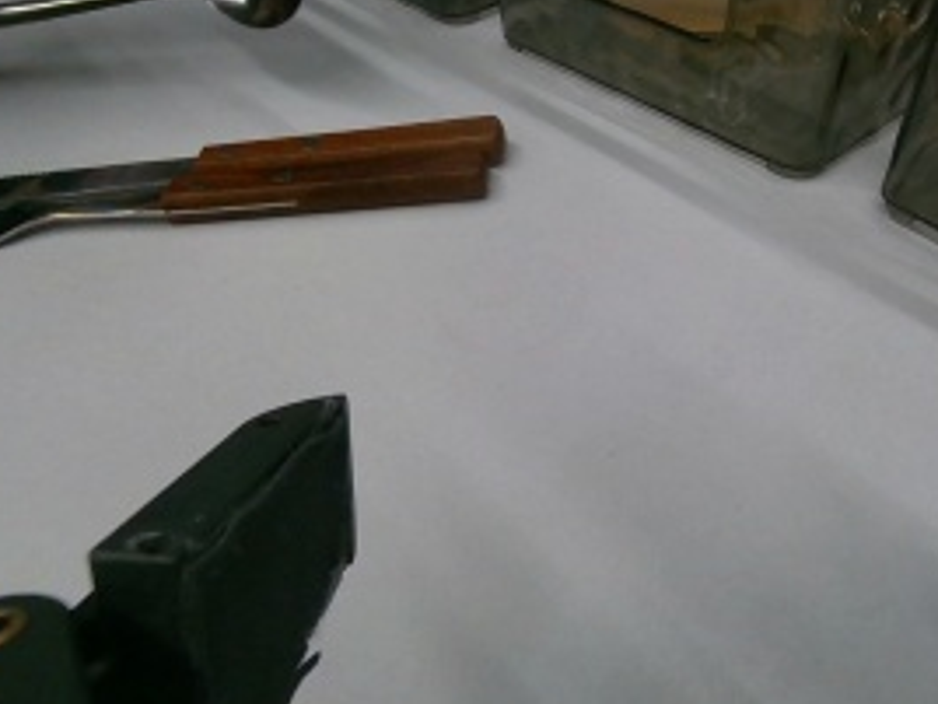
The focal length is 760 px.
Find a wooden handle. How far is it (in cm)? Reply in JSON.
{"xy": [208, 194], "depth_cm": 22.7}
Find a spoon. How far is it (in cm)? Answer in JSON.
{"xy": [250, 1], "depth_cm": 25.3}
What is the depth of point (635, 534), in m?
0.152
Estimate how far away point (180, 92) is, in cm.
29.1
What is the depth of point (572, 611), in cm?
14.1
